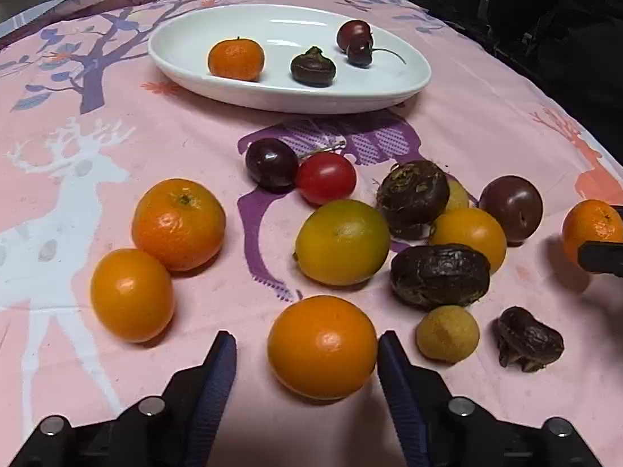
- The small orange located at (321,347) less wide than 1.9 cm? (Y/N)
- N
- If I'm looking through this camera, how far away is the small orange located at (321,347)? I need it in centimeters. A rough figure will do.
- The depth is 11 cm.
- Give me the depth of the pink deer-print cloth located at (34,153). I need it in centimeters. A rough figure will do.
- The pink deer-print cloth located at (34,153) sits about 18 cm away.
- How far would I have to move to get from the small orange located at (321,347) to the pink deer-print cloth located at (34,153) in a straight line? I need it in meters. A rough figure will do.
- 0.23 m or so.
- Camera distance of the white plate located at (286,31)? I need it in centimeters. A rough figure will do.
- It's roughly 33 cm from the lens.
